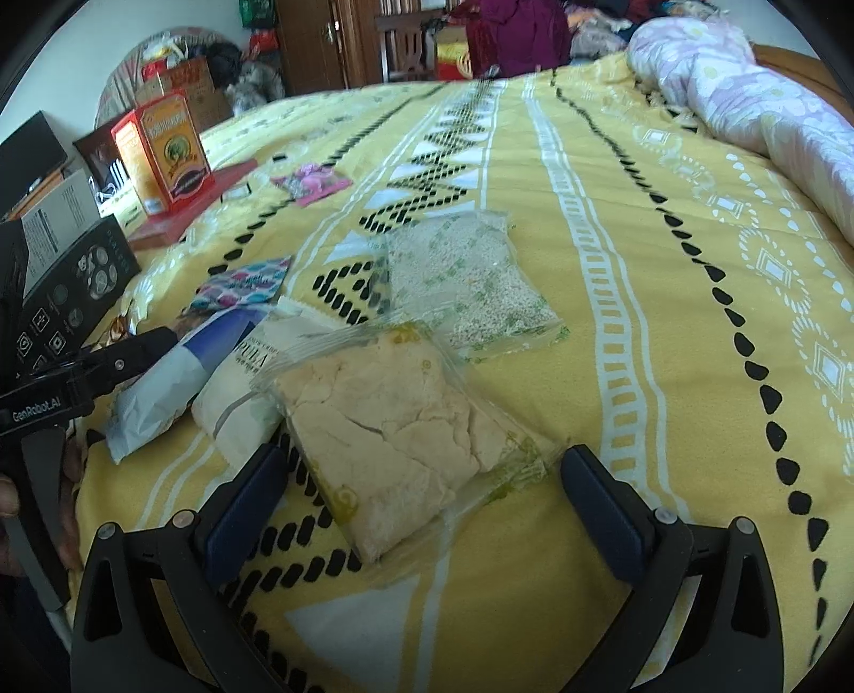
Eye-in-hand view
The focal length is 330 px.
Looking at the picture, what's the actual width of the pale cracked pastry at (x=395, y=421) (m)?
Looks like 0.055 m.
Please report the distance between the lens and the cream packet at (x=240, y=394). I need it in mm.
Around 111 mm.
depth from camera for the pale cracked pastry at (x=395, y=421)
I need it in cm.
It's roughly 9.8 cm from the lens.
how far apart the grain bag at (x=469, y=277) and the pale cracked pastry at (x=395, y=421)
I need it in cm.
I get 7.4 cm.
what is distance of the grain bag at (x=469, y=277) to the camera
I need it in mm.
I'd estimate 140 mm.
